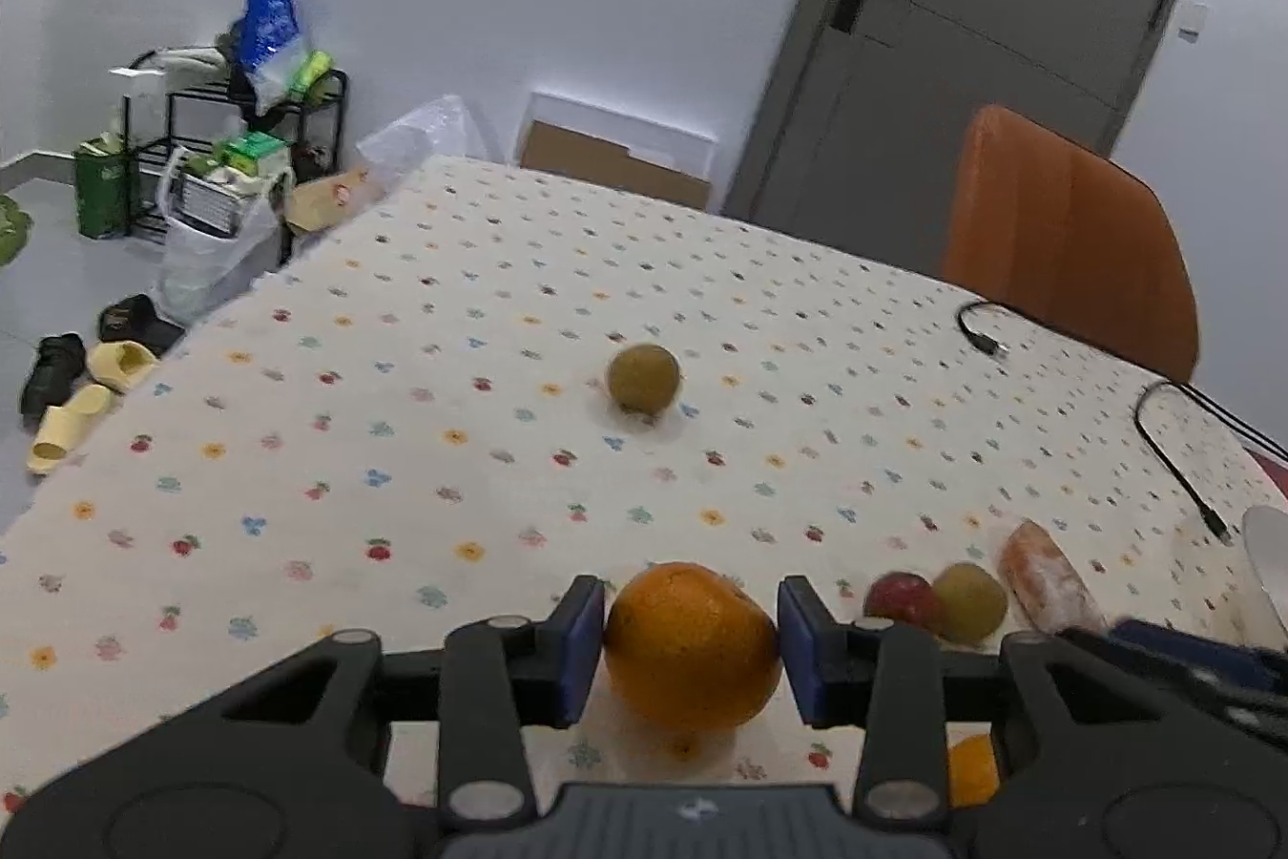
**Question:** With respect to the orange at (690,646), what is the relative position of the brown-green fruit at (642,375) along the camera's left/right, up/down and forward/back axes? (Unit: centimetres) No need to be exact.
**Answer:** left: 2 centimeters, up: 6 centimeters, forward: 13 centimeters

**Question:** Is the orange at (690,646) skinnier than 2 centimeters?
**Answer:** no

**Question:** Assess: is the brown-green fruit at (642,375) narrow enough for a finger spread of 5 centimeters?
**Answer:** yes

